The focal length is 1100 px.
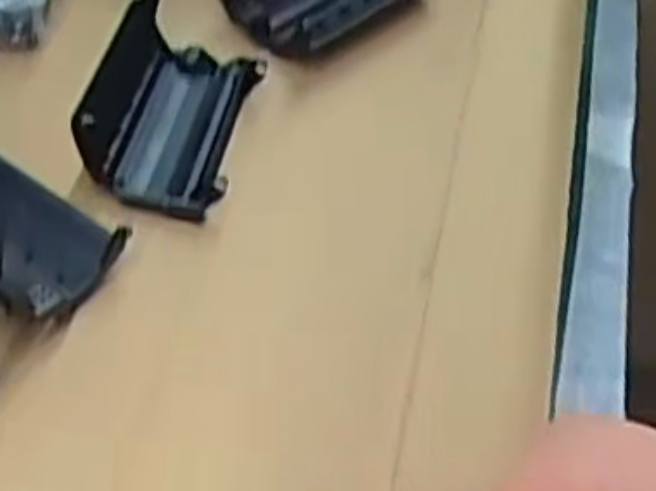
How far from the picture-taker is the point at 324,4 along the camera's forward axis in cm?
38.9

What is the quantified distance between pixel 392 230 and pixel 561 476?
144 mm

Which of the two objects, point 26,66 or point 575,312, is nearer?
point 575,312

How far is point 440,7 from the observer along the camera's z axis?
0.398 metres

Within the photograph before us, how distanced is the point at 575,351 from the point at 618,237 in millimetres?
48

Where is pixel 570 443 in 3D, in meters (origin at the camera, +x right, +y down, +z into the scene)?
(0.046, 0.038, 0.215)

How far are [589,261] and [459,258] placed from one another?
0.123 feet

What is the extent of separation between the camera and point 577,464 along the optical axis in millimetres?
210

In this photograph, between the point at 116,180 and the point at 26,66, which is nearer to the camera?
the point at 116,180

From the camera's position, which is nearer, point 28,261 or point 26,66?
point 28,261

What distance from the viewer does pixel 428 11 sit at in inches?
15.52

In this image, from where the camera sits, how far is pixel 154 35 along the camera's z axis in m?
0.356

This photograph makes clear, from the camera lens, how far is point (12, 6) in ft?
1.140

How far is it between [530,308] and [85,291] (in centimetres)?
12.8

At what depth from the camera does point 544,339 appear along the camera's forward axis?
31.8 cm

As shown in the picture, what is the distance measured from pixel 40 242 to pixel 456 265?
4.95 inches

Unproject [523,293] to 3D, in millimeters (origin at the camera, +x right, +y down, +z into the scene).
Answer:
(57, 14, 333)

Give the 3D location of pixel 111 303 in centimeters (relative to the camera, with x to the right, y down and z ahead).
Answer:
(-5.9, 1.6, 29.5)

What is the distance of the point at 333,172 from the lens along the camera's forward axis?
35.2 cm

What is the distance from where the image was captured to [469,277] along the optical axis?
0.335 meters
